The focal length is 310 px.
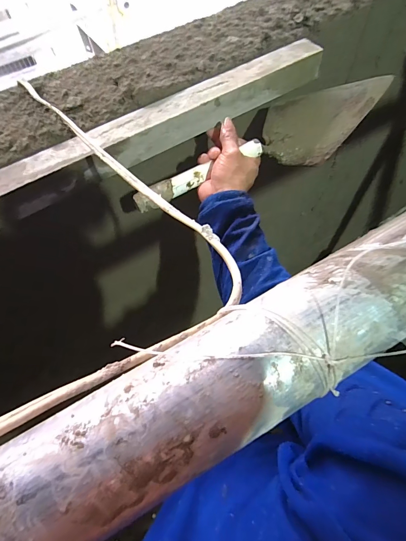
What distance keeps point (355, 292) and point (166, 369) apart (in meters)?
0.078

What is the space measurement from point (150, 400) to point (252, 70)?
484mm

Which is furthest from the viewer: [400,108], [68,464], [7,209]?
[400,108]

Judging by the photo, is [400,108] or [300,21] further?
[400,108]

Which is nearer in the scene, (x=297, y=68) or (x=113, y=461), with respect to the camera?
(x=113, y=461)

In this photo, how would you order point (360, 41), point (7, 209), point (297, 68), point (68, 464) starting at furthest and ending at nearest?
point (360, 41)
point (297, 68)
point (7, 209)
point (68, 464)

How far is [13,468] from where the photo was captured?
103 millimetres

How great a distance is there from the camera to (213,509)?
0.295 metres

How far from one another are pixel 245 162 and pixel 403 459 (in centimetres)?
35.6

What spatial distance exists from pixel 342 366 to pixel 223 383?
1.85 inches

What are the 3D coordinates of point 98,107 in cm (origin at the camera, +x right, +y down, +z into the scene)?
(-13.9, -21.6, 41.6)

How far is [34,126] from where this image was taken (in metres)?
0.402

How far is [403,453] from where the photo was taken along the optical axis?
0.176 metres

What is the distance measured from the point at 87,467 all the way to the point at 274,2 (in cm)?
68.0

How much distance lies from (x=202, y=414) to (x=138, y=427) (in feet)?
0.071

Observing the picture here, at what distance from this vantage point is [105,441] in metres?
0.103

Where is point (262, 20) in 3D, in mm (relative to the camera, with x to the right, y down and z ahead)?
(95, -397, 498)

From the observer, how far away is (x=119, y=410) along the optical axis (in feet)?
0.357

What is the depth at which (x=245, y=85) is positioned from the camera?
0.437 metres

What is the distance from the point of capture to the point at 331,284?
0.125 metres

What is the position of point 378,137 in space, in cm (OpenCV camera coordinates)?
(50.9, -38.6, 91.1)

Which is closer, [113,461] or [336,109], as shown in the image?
[113,461]

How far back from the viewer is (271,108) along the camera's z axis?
50.7 cm
